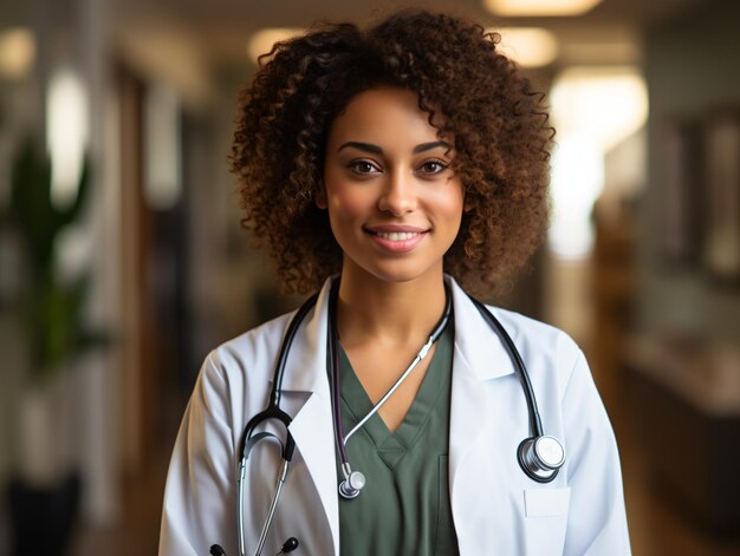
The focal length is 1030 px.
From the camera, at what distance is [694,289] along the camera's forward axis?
579cm

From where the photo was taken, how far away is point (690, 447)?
4.42m

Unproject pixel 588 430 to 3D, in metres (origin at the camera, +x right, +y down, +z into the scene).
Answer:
(0.25, 0.17, 1.16)

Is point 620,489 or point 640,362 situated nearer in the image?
point 620,489

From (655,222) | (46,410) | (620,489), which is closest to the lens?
(620,489)

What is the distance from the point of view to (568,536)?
1.16 meters

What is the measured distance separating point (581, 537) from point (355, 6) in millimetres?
4601

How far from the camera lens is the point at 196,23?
6.33m

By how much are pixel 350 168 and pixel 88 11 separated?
372 centimetres

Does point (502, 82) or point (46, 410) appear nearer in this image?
point (502, 82)

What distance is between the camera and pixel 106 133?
5.20 metres

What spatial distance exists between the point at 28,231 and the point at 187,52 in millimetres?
3937

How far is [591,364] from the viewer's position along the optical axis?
7676 millimetres

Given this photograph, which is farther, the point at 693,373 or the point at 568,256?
the point at 568,256

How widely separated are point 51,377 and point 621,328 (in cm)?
483

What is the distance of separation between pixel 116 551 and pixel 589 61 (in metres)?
5.38

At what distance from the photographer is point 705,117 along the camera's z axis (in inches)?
219

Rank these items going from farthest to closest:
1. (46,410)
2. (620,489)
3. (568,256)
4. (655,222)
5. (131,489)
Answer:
(568,256)
(655,222)
(131,489)
(46,410)
(620,489)

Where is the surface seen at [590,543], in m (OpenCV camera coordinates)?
(0.25, 0.30, 1.15)

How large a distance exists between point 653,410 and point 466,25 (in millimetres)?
4339

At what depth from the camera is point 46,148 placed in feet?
13.3

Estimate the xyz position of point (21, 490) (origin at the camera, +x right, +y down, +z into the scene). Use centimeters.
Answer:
(-130, 80, 384)

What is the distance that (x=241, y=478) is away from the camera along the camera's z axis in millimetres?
1108
